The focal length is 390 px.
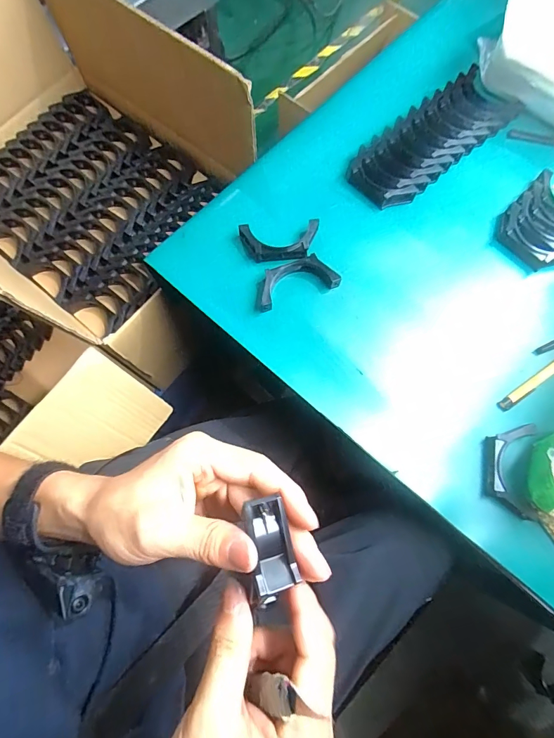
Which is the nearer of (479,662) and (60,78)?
(60,78)

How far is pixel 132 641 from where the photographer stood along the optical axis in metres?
0.353

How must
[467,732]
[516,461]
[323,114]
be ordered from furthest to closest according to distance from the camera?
[467,732]
[323,114]
[516,461]

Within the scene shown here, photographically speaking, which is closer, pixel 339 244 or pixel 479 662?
pixel 339 244

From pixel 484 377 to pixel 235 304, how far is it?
0.943 feet

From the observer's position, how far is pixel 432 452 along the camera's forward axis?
411 millimetres

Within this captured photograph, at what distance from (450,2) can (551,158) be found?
0.294 metres

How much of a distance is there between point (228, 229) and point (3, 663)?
43.9 centimetres

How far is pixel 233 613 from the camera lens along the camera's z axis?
20.4 cm

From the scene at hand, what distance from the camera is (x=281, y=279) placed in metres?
0.451

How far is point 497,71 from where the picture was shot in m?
0.482

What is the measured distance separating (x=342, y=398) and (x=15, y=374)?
604mm

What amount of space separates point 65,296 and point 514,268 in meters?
0.586

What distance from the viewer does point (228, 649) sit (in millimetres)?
196

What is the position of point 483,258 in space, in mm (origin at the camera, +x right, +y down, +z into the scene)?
(246, -132, 470)

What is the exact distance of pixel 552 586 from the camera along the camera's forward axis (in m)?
0.367

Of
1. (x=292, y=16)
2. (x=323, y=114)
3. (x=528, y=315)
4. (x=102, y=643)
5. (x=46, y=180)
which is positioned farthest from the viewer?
(x=292, y=16)

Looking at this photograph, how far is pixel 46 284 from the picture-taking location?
589mm

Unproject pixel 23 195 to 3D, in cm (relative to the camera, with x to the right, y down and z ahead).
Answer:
(-38.5, -26.5, 59.8)

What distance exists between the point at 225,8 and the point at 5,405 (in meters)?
1.562

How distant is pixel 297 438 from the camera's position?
63.0cm

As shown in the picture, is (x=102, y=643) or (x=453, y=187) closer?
(x=102, y=643)

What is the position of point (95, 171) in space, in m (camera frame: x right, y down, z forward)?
(-0.288, -0.313, 0.624)
